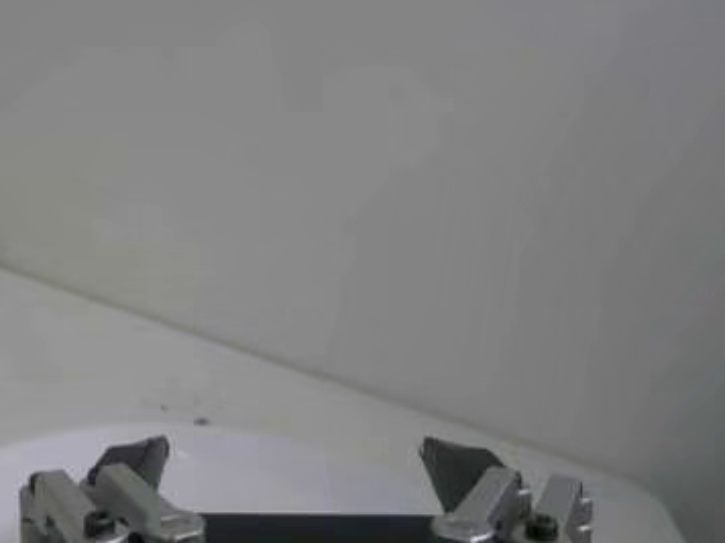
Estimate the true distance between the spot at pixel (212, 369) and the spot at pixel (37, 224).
236 millimetres.
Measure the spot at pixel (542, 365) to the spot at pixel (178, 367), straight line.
292 millimetres.
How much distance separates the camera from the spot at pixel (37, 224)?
604 millimetres.
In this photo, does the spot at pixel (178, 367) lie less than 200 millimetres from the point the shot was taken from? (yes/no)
No.
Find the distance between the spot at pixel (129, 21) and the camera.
560 millimetres.
